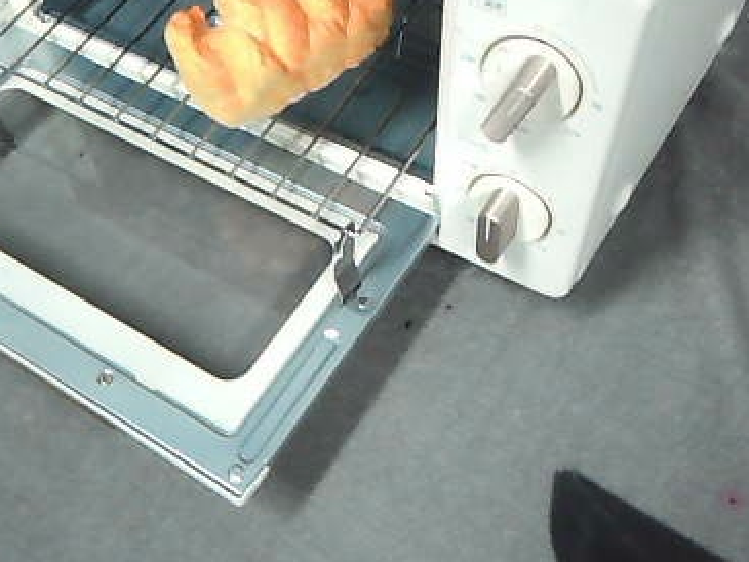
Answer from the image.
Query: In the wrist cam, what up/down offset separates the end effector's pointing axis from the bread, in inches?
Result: 1.2 inches up.
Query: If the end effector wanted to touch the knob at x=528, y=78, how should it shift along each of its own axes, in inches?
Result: 3.5 inches to the right, then 0.9 inches up, then 8.2 inches forward.
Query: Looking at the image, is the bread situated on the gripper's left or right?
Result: Right.
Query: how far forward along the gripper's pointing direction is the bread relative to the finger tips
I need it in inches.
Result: About 12.3 inches.
